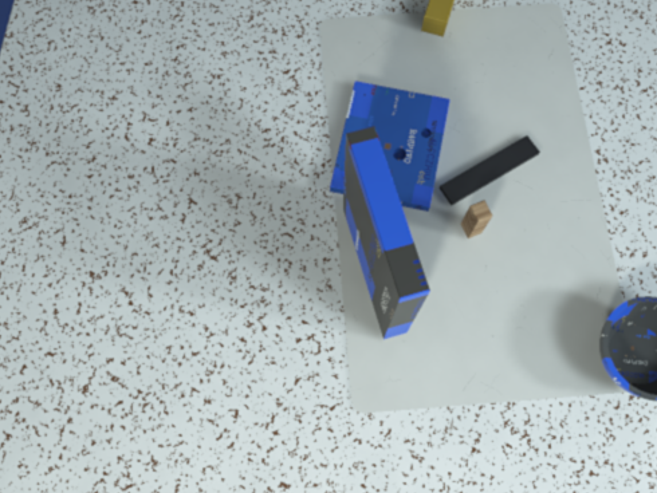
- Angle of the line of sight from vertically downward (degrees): 17°
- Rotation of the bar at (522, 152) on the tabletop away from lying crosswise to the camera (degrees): 31°
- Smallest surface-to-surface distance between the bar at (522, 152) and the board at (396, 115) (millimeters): 6 millimetres
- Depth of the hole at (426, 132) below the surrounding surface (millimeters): 7 millimetres
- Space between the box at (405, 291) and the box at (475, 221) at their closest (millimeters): 80 millimetres
